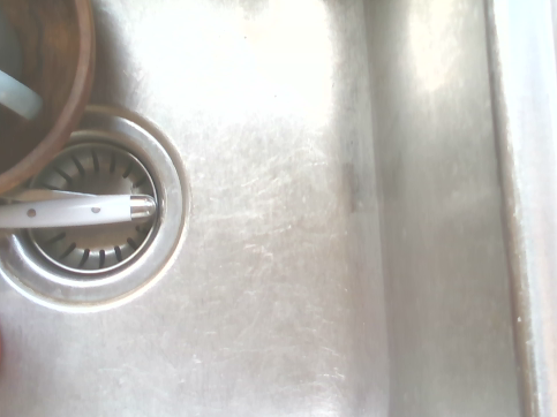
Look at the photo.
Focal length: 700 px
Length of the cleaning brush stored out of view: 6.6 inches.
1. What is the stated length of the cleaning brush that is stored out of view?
The stated length of the cleaning brush is 6.6 inches.
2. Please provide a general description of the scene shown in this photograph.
The photograph looks down into a brightly lit, scratched stainless steel sink. A utensil with a white, riveted handle lies across the drain at the left, beside a brown bowl that is partly in view and has a pale object inside it. The rest of the basin is largely empty.
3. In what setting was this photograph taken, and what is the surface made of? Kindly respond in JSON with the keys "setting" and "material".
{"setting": "sink basin", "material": "stainless steel"}
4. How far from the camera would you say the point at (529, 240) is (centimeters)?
That's 20.7 centimeters.
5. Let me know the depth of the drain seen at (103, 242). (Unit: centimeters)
Its depth is about 40.5 centimeters.
